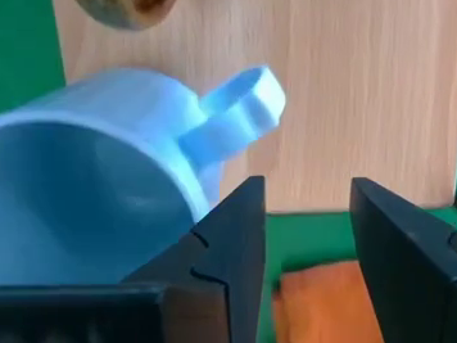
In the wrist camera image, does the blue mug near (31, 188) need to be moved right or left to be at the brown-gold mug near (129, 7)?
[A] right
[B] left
A
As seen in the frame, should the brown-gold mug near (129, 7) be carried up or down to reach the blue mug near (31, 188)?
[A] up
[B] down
B
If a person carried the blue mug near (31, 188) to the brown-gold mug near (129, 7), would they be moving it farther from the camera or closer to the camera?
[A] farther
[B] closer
B
